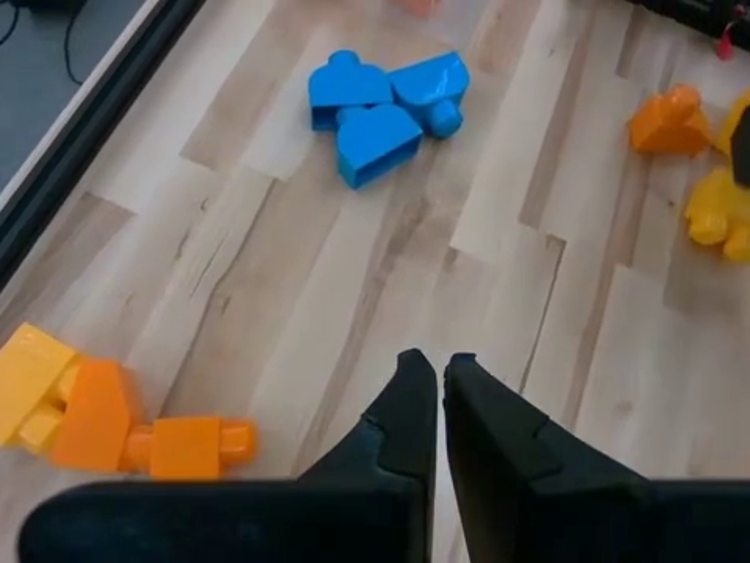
Carrying the yellow block near (10, 405) to the orange block near (669, 125) means a horizontal move to the right in the frame.
With the blue block near (430, 83) as the reference, the yellow block near (10, 405) lies to the left in the picture.
Vertical direction of the blue block near (430, 83) from the yellow block near (10, 405) in the frame: up
Sliding the orange block near (669, 125) over to the yellow block near (10, 405) would move it in the image in this vertical direction: down.
